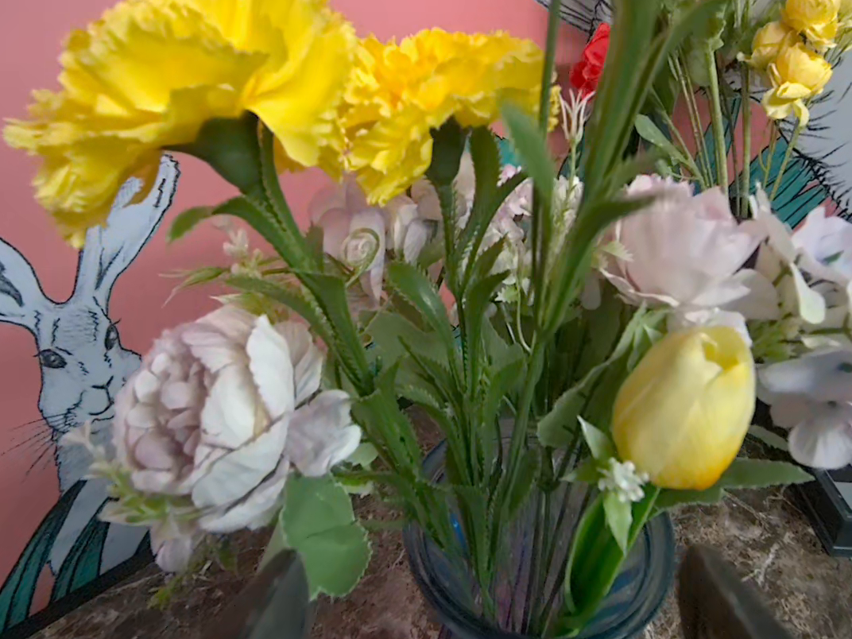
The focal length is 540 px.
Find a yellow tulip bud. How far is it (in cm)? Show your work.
Pixel: (685, 402)
Edge pixels: (652, 483), (718, 326)
Span in pixels = √((718 - 652)² + (483 - 326)²) = 170 px
Physical span ≈ 4.3 cm
Depth = focal length × physical span / span in pixels = 540 × 4.3 / 170 = 13.7 cm
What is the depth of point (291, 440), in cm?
13.9
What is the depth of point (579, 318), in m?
0.171
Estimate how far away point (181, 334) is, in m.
0.146
